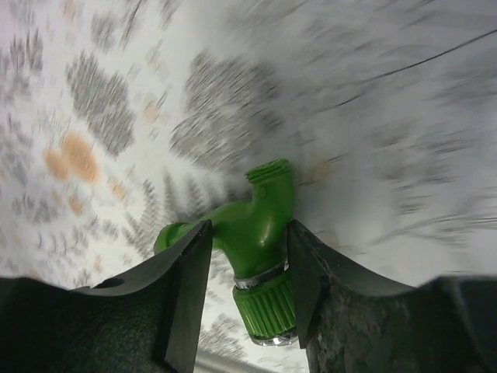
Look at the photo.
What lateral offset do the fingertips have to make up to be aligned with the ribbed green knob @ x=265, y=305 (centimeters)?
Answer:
Right by 0.7 centimeters
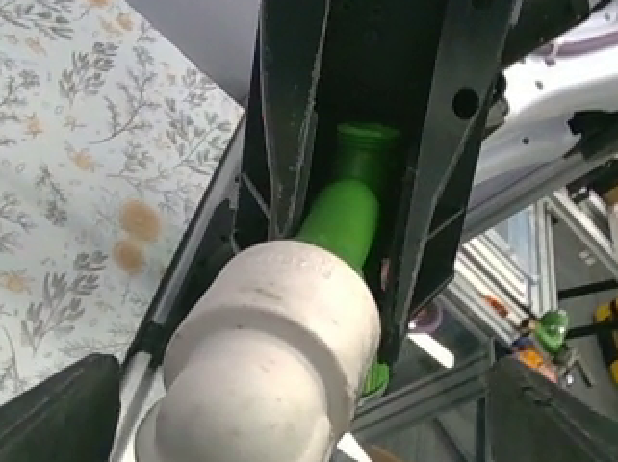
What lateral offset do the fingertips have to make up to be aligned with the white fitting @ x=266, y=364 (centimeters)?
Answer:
Left by 0.4 centimeters
